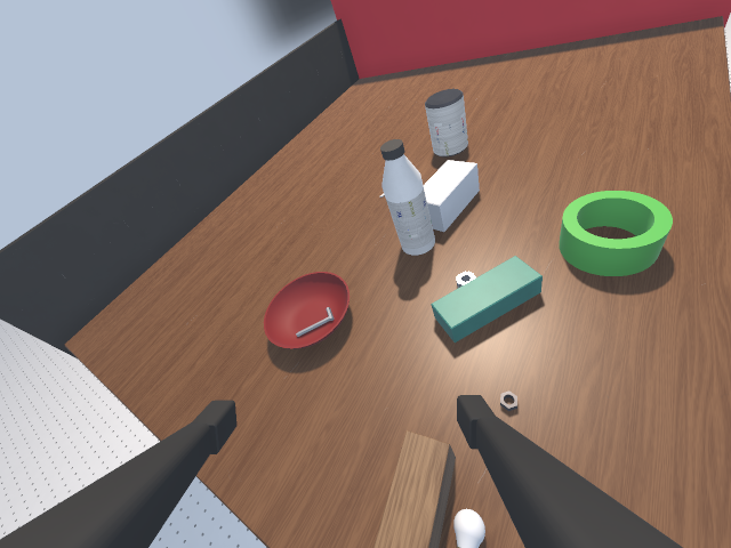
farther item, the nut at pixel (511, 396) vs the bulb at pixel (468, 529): the nut
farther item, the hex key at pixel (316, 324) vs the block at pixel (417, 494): the hex key
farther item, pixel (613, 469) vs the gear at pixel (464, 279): the gear at pixel (464, 279)
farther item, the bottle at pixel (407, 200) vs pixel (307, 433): the bottle at pixel (407, 200)
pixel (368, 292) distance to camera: 50.5cm
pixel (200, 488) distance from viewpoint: 106.7cm
